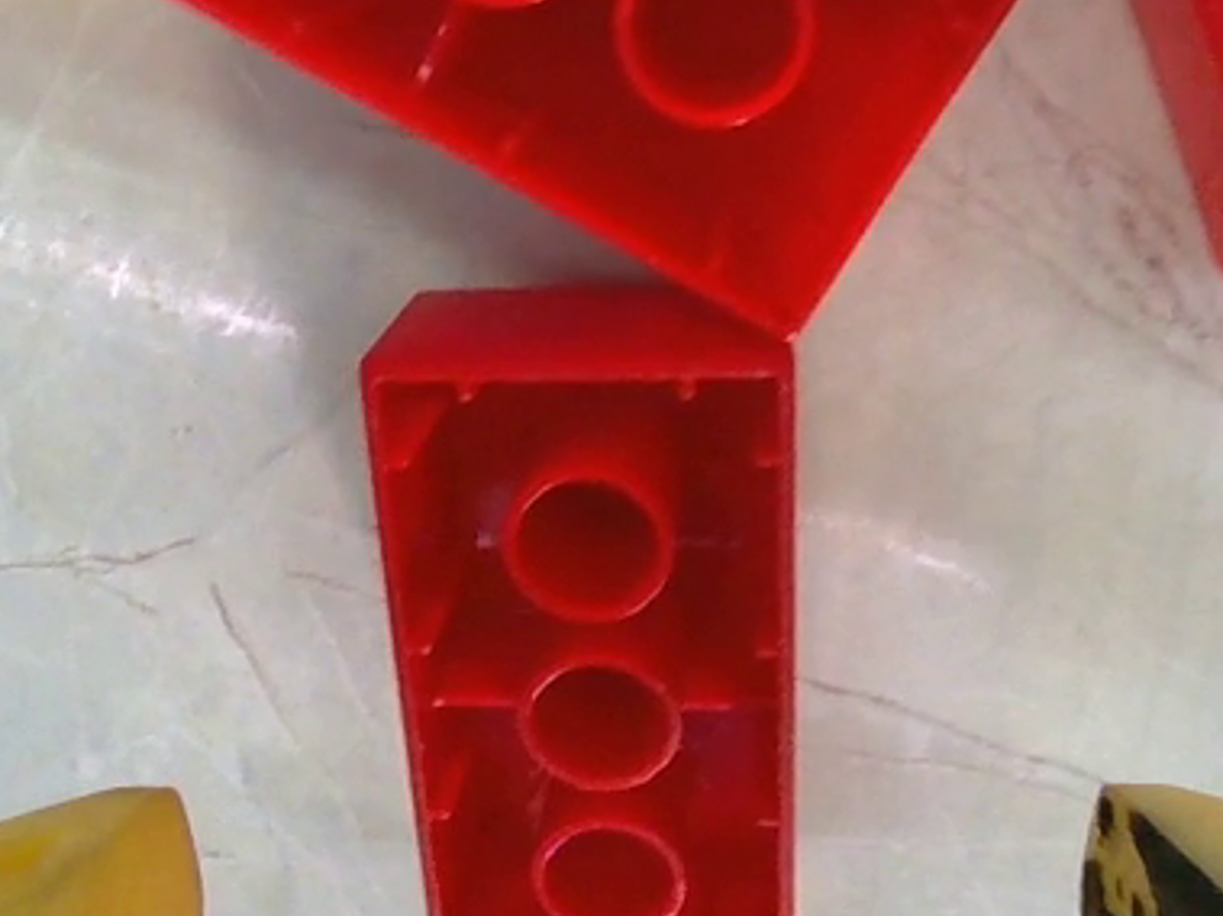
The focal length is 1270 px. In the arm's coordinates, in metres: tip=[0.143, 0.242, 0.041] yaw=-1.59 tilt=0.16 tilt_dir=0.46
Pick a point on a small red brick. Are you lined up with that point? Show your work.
Small red brick: pixel (582, 662)
Going straight down, the gripper lands at: (647, 756)
Error right in the image: about -0.005 m
Error up in the image: about 0.009 m
Image right, in the arm's axes = (cos(yaw), sin(yaw)) = (cos(-1.59), sin(-1.59)) = (-0.019, -1.000)
Image up, in the arm's axes = (-sin(yaw), cos(yaw)) = (1.000, -0.019)
Move = error right * image right + error up * image up = -0.005 * (-0.019, -1.000) + 0.009 * (1.000, -0.019) = (0.009, 0.005) m
Target = tip + move = (0.143, 0.242) + (0.009, 0.005) = (0.152, 0.247) m
Length of the move = sqrt(0.009^2 + 0.005^2) = 0.010 m
Lined up (within 0.02 m)? 0.010 < 0.02, so yes
